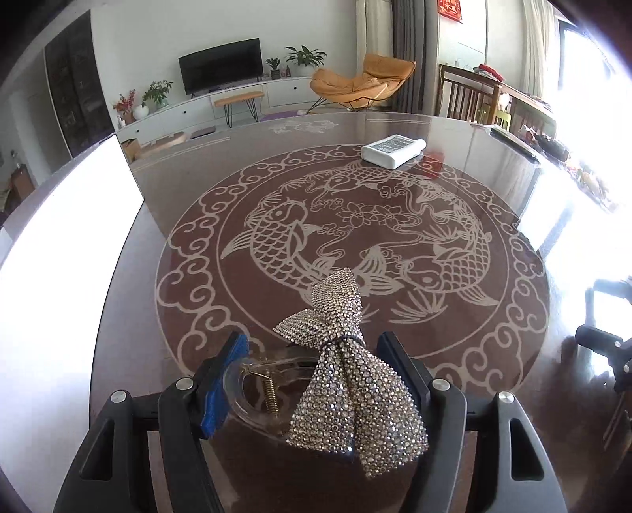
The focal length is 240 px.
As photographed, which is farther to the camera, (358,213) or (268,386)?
(358,213)

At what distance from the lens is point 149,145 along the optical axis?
200.3 cm

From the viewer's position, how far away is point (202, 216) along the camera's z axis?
21.5 centimetres

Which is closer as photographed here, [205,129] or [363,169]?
[363,169]

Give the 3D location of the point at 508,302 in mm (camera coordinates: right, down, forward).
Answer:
(148, 21, 136)

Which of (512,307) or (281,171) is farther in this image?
(281,171)

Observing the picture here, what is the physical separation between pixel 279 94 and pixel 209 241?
8.833ft

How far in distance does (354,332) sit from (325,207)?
5.79 inches

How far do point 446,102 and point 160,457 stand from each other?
2.720 metres

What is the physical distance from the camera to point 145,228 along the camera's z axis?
214 mm

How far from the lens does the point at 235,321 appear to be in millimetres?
143

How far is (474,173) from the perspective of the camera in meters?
0.261

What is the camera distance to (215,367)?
0.084 meters

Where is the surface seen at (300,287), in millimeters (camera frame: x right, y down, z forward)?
(-6, 9, 157)

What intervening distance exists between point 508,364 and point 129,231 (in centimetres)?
36.0

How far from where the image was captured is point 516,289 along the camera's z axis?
142mm

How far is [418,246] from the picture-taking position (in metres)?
0.174

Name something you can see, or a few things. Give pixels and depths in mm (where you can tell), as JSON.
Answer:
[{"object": "hair clip", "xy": [348, 379], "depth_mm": 71}, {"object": "tall white panel", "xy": [59, 257]}, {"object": "white remote control", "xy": [393, 151], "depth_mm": 250}, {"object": "dark glossy table", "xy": [178, 190], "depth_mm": 259}]
